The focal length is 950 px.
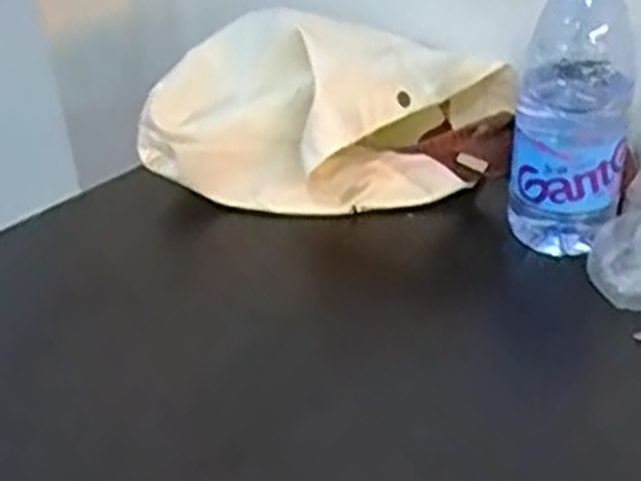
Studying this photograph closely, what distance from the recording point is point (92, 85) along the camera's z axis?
1.114m

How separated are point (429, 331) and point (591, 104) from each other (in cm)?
17.5

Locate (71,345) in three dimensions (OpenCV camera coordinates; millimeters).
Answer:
(-144, 61, 561)

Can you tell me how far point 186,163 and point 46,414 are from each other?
0.207 metres

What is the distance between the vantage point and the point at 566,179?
0.587 m

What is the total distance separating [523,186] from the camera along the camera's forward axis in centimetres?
60.6

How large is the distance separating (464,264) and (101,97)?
61.7 centimetres

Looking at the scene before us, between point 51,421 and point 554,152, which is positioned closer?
point 51,421

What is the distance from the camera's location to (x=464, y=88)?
0.737 meters

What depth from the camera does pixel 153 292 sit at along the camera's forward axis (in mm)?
610

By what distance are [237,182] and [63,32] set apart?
526 mm

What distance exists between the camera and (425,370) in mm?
580

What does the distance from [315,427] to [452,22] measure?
0.835 m

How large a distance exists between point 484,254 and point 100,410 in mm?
270

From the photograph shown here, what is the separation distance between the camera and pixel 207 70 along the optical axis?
705mm

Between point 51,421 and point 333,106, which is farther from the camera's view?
point 333,106

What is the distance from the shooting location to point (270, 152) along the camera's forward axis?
0.665 meters

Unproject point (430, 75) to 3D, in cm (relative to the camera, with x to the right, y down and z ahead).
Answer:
(8.4, -12.5, 72.2)

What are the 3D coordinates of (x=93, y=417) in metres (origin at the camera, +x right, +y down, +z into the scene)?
(-0.125, 0.098, 0.533)

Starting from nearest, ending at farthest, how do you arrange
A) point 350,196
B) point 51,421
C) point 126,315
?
point 51,421 → point 126,315 → point 350,196

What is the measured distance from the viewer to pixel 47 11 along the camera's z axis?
1.087 metres

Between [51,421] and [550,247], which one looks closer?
[51,421]

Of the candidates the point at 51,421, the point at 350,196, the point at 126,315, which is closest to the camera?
the point at 51,421
